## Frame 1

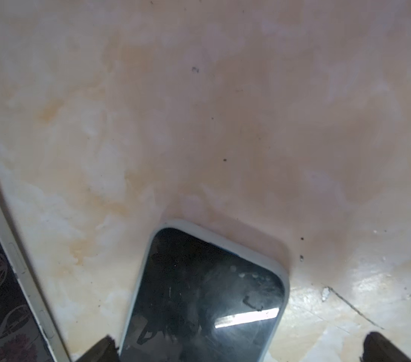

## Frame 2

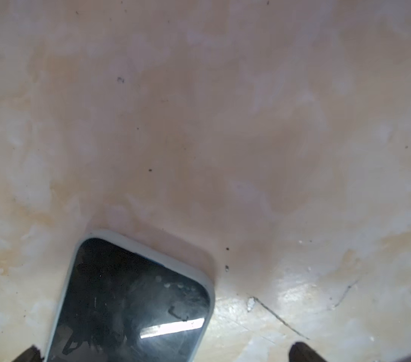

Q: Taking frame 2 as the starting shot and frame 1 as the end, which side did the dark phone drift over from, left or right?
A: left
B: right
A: A
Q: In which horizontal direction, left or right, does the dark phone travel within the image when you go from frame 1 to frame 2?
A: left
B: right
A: A
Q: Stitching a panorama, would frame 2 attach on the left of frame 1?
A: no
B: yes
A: A
